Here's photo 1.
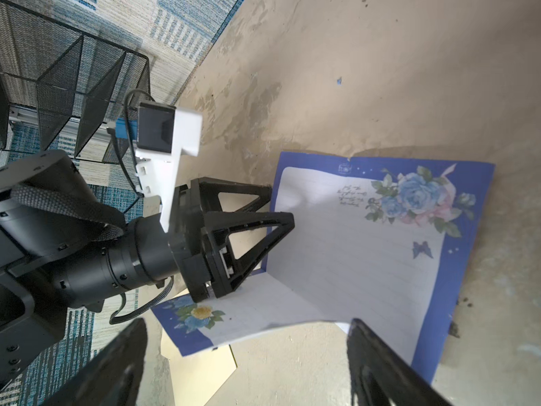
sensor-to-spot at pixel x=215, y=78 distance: 409 mm.
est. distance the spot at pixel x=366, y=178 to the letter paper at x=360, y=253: 56 mm.
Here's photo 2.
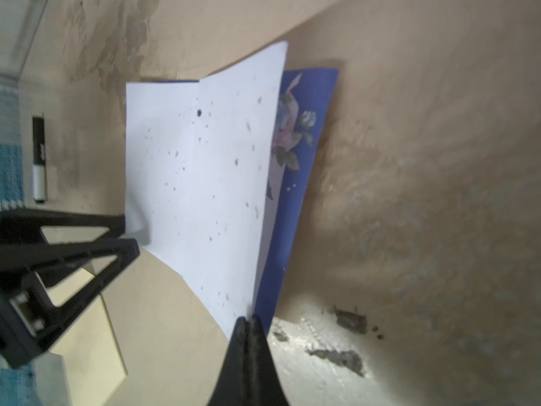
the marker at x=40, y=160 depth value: 372 mm.
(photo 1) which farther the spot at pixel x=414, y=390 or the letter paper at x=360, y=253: The letter paper at x=360, y=253.
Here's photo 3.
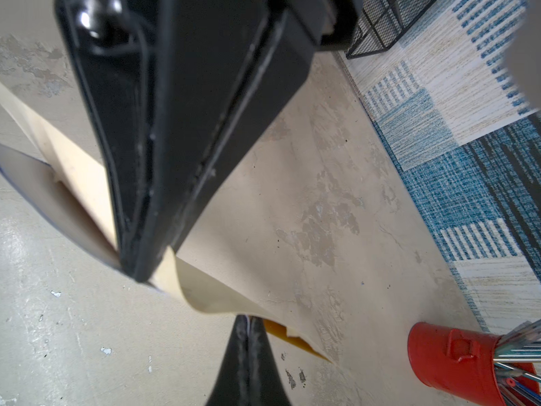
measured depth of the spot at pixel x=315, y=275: 388 mm.
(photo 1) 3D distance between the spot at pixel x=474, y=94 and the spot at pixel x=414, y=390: 160 mm.
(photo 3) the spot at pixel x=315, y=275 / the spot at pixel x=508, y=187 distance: 379 mm.
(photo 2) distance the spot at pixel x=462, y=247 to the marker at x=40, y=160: 565 mm.
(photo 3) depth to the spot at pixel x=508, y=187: 455 mm.
